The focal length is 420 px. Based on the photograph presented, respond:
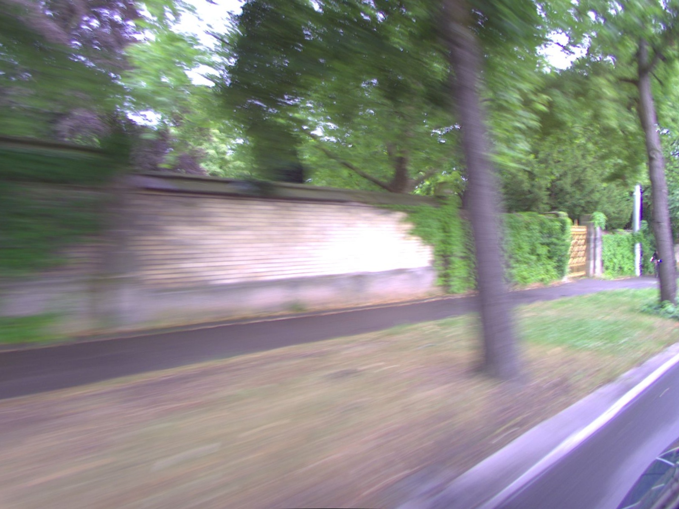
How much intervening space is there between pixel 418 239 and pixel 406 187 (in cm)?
284

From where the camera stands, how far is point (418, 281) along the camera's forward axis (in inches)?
450

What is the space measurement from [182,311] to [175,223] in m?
1.43

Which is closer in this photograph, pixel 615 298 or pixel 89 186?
pixel 89 186

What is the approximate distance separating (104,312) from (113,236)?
1.13m

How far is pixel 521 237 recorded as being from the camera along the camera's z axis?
595 inches

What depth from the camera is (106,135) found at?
606 cm

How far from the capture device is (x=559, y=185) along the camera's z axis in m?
21.5

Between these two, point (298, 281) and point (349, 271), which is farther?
point (349, 271)

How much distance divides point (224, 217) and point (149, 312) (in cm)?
204

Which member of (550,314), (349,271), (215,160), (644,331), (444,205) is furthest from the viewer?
(444,205)

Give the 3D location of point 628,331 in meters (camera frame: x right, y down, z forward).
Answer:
(4.54, 1.15, 6.72)

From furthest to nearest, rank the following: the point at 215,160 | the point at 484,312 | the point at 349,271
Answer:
1. the point at 215,160
2. the point at 349,271
3. the point at 484,312

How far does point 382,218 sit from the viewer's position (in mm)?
10527

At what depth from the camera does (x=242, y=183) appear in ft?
25.4

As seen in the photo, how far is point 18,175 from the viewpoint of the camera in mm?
5501

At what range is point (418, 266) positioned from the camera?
37.8 feet

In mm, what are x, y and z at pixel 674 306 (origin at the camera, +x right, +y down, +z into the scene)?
(6914, 1020, 8843)

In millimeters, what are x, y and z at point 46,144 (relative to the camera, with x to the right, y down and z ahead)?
(-4147, -1495, 5862)

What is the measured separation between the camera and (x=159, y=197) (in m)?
6.84

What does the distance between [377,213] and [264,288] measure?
12.0ft

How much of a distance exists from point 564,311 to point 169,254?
782 centimetres

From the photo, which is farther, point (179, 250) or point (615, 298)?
point (615, 298)
